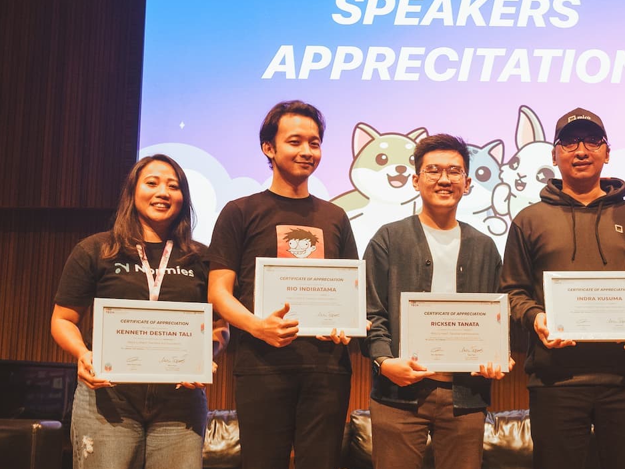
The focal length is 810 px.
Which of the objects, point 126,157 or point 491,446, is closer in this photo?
point 491,446

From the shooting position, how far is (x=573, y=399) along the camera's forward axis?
2.28m

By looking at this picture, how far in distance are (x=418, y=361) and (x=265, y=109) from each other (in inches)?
106

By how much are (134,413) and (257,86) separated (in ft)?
8.78

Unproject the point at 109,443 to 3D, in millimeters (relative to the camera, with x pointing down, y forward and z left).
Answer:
(595, 2384, 566)

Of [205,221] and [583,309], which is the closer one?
[583,309]

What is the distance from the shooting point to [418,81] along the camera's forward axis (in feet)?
15.0

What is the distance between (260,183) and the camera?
4.64 metres

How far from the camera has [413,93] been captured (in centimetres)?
457

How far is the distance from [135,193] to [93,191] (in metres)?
2.85

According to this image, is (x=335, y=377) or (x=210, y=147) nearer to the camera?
(x=335, y=377)

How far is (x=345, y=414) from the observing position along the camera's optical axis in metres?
2.38

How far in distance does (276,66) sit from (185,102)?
0.55 m

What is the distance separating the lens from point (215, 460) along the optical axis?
4.14m

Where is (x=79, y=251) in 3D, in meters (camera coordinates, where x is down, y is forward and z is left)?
(0.06, 2.58, 0.69)

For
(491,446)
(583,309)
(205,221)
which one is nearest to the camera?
(583,309)

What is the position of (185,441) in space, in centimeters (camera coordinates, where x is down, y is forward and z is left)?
(61, 244, 37)

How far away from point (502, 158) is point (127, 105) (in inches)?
94.8

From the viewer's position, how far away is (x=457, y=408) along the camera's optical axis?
239 centimetres

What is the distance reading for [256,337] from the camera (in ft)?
7.94

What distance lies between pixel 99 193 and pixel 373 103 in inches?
72.7

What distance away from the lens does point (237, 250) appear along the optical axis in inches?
99.4

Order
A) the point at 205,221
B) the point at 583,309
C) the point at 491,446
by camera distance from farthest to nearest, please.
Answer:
the point at 205,221 > the point at 491,446 > the point at 583,309
